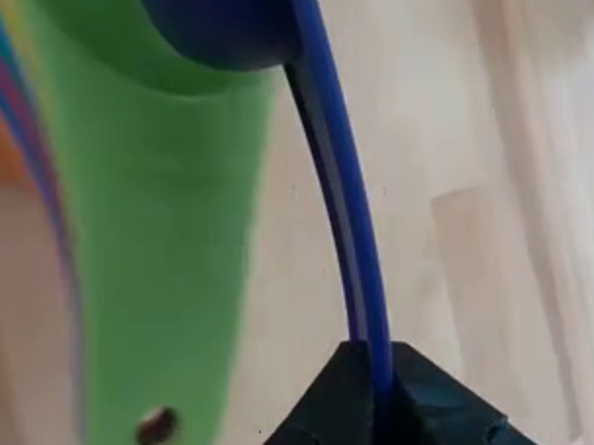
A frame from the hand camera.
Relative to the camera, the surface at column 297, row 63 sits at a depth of 3.5in.
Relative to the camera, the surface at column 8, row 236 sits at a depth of 6.6in.
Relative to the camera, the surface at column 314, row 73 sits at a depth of 3.2in.
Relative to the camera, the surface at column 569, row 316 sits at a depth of 14.1in.
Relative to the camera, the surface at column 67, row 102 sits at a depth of 4.8in.
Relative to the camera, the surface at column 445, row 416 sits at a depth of 2.9in.
